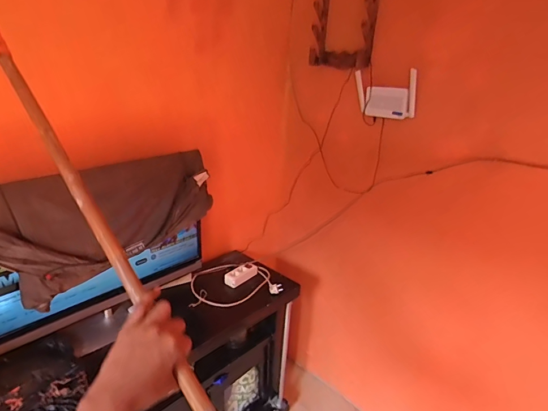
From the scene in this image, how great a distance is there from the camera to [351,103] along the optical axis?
143.9 cm

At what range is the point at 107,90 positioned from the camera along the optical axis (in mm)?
1147

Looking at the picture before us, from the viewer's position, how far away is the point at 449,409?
1749 mm

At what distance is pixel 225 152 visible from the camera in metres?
1.635

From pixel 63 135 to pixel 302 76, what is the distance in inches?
36.58

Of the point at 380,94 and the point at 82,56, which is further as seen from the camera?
the point at 380,94

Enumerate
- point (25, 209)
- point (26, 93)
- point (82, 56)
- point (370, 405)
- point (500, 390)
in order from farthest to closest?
point (370, 405), point (500, 390), point (82, 56), point (25, 209), point (26, 93)

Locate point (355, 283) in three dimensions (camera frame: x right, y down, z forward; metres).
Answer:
(0.384, 0.374, 1.817)

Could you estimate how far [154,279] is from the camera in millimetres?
1330

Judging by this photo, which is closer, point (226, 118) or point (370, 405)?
point (226, 118)

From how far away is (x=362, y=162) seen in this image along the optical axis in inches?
59.66

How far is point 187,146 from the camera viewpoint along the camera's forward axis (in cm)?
147.1

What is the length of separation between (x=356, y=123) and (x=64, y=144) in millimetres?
1040

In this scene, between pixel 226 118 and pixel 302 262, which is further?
pixel 302 262

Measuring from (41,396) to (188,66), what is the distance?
1.119 metres

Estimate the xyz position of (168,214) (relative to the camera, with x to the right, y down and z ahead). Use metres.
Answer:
(-0.355, 0.031, 1.220)

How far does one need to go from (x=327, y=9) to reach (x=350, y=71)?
0.996 feet

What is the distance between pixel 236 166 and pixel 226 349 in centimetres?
77.2

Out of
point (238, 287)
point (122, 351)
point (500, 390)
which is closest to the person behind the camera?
point (122, 351)

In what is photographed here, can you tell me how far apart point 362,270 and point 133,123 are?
1.188 metres

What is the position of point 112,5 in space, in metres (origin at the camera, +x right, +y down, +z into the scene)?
(-0.487, -0.603, 1.076)

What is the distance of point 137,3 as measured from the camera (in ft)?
3.708

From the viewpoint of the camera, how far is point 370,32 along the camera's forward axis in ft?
4.301
